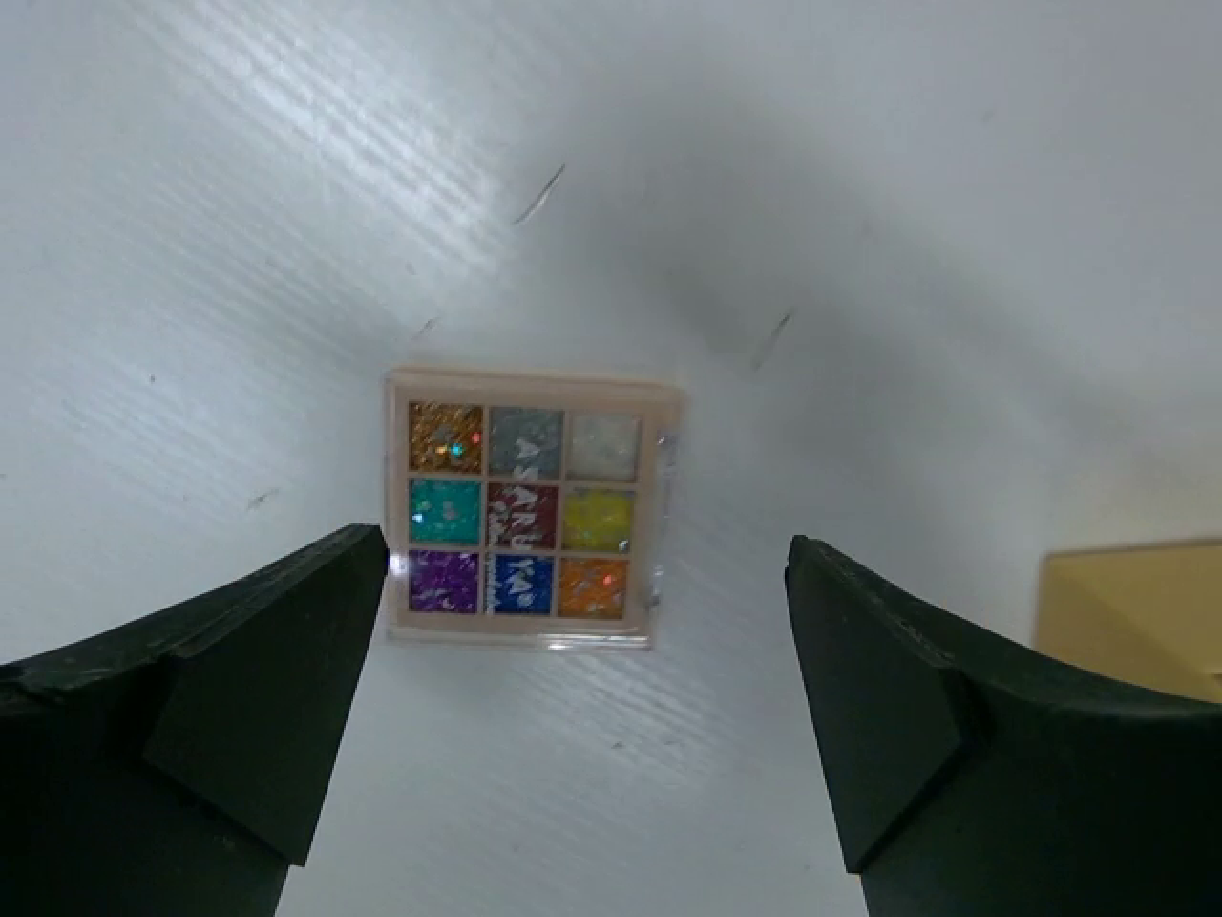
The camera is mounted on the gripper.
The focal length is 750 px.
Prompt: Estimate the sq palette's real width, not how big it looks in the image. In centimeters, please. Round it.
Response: 7

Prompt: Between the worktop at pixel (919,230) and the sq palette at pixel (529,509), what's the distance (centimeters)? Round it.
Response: 12

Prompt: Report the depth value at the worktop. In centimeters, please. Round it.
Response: 18

